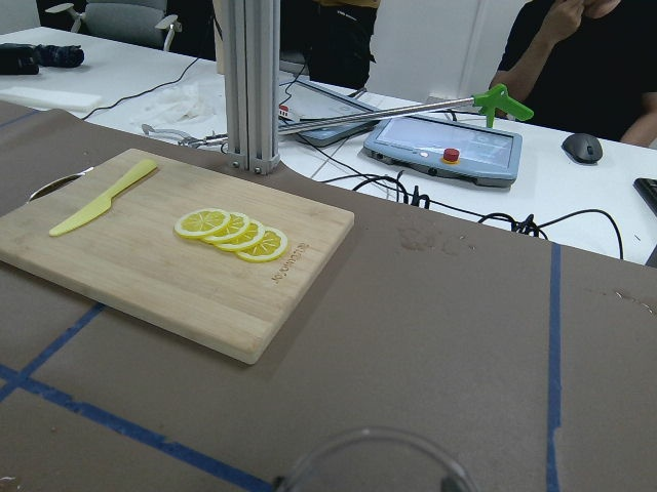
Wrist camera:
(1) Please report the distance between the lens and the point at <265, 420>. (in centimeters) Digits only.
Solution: 35.3
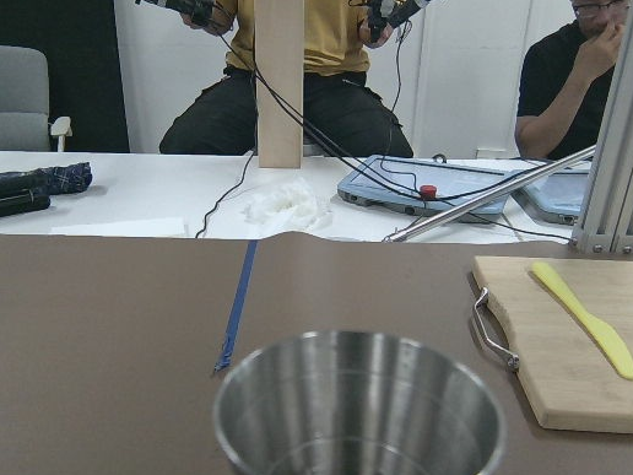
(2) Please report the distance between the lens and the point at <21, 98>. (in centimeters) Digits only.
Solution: 217.2
